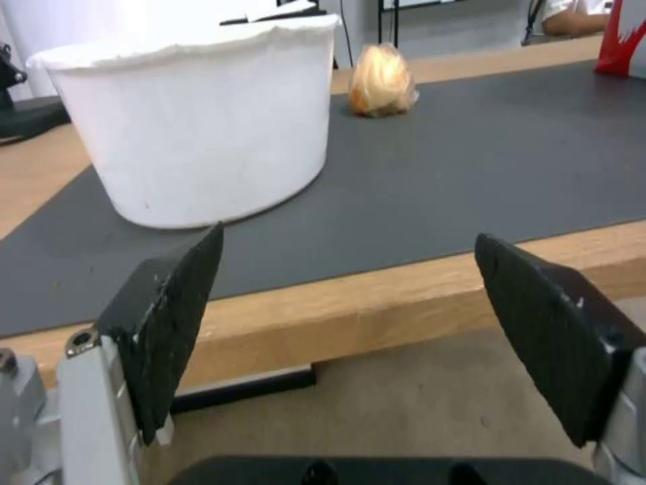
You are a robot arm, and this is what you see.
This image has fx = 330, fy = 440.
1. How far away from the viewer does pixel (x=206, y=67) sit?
17.7 centimetres.
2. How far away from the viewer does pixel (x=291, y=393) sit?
106.4 centimetres.
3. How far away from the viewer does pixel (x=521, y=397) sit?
97.7 centimetres.
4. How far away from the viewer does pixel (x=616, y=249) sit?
17.9 centimetres.
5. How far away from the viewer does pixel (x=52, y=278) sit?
20.1 centimetres.
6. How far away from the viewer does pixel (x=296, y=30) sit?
19.4 centimetres.
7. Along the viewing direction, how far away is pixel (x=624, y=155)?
26.2 centimetres.
